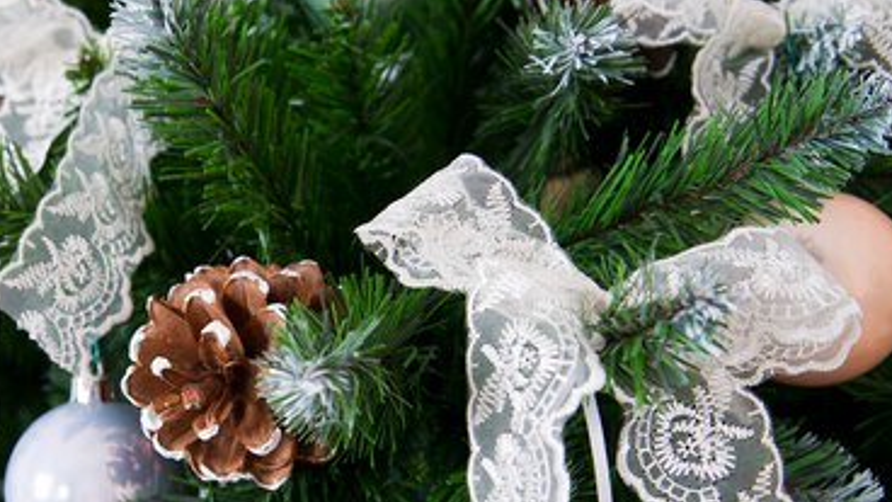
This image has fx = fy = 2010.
- Ignore everything else; how wide is the brown pine cone at (219, 369)?
A) 12.9cm
B) 6.1cm
- B) 6.1cm
- how far is it the brown pine cone at (219, 369) to the rose gold bauble at (864, 280)
A) 37.7cm
B) 19.4cm
- B) 19.4cm
